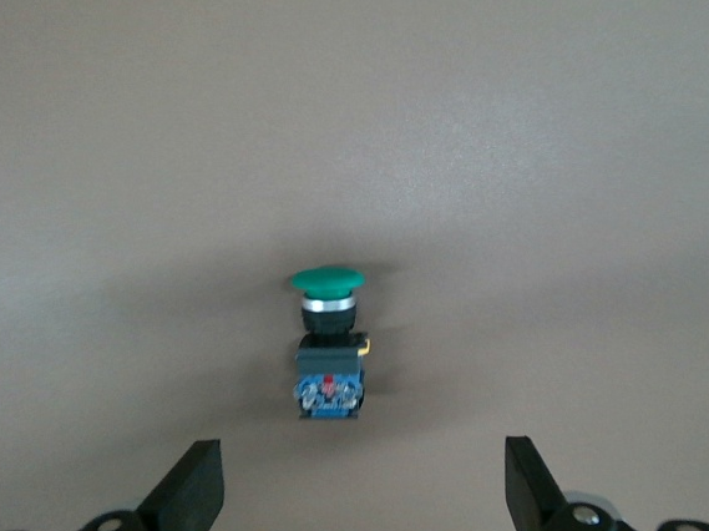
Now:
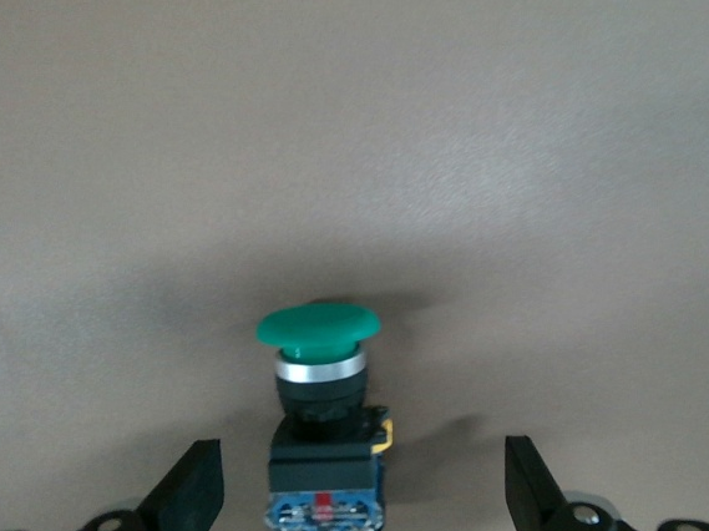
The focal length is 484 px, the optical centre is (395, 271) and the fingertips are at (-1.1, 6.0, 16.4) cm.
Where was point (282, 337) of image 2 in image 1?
[307, 283]
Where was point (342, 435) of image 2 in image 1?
[340, 343]
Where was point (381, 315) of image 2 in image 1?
[366, 275]
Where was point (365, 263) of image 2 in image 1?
[356, 243]
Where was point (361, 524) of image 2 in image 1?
[350, 395]
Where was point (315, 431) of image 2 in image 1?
[325, 340]
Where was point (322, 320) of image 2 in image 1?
[330, 276]
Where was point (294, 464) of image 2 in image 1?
[312, 359]
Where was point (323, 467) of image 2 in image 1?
[329, 361]
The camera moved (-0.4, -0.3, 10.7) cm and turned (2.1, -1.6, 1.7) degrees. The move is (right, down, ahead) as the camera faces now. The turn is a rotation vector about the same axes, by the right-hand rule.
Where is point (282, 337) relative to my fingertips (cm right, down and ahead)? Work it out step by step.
Match in image 1: (307, 283)
Lens distortion: small
With the camera's turn undone = (307, 283) rotated by (-2.1, 1.6, -1.7) degrees = (321, 303)
Parallax in x = 321 - 282 = 39 px
Pixels from centre = 321 - 395 = -74 px
Depth = (focal length × move right - pixels from centre × move ahead) / parallax = (484 × (-0.4) - (-74) × 10.7) / 39 = (-193.6 - (-791.8)) / 39 = 598.2 / 39 = 15.3 cm
Right of the camera = (x - centre x) × depth / focal length = (282 - 395) × 15.3 / 484 = -3.6 cm
Down from the camera = (y - centre y) × depth / focal length = (337 - 271) × 15.3 / 484 = 2.1 cm
Offset = (right, down, depth) - fingertips = (-3.6, 2.1, 15.3) - (-1.1, 6.0, 16.4) = (-2.5, -3.9, -1.1) cm
Between the fingers? no
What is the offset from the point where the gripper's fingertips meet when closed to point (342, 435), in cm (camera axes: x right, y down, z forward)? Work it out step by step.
Match in image 1: (340, 343)
Lens distortion: small
With the camera's turn undone = (340, 343) rotated by (-2.1, 1.6, -1.7) degrees = (356, 362)
Parallax in y = 362 - 435 = -73 px
Pixels from centre = 362 - 271 = 91 px
Depth = (focal length × move down - pixels from centre × move ahead) / parallax = (484 × (-0.3) - 91 × 10.7) / (-73) = (-145.2 - 973.7) / (-73) = -1118.9 / (-73) = 15.3 cm
Right of the camera = (x - centre x) × depth / focal length = (342 - 395) × 15.3 / 484 = -1.7 cm
Down from the camera = (y - centre y) × depth / focal length = (435 - 271) × 15.3 / 484 = 5.2 cm
Offset = (right, down, depth) - fingertips = (-1.7, 5.2, 15.3) - (-1.1, 6.0, 16.4) = (-0.6, -0.8, -1.1) cm
Between the fingers? yes
